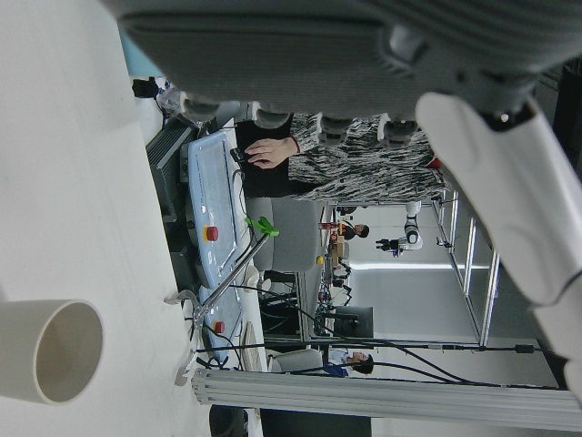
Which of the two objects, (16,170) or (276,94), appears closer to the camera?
(276,94)

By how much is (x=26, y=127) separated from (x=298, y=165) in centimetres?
101.9

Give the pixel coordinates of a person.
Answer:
[364, 164]

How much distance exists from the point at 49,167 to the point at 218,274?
19.24 inches

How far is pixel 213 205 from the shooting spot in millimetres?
880

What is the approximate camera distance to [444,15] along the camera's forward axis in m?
0.065

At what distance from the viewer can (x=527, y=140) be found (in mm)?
87

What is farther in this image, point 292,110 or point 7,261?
point 7,261

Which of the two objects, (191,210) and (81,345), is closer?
(81,345)

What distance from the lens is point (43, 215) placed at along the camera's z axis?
43.2cm

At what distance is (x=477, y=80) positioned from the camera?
76 millimetres

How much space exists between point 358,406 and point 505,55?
0.755 metres

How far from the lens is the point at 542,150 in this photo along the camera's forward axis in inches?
3.45

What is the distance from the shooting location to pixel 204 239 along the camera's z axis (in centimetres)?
80.7

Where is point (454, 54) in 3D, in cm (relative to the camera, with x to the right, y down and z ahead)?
(2.8, -2.8, 7.2)

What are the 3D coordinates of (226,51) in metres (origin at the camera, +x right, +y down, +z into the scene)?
(-0.013, -0.032, 0.081)

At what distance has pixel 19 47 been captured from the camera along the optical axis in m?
0.402

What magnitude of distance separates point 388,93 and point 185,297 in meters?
0.703
